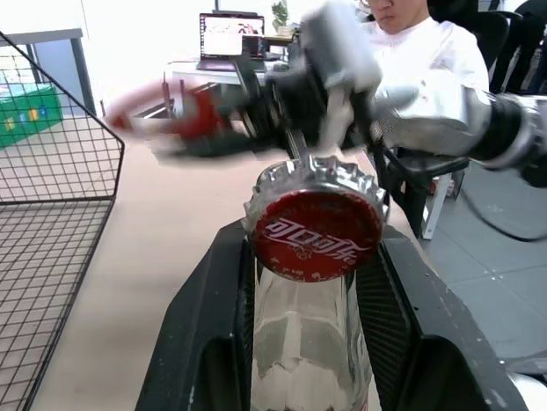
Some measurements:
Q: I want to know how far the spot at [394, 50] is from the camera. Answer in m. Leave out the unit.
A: 0.943
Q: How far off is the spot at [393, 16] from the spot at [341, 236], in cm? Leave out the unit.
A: 103.9
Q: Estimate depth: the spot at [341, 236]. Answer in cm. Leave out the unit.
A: 7.1
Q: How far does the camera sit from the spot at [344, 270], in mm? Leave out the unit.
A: 76
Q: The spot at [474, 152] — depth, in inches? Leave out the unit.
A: 12.4
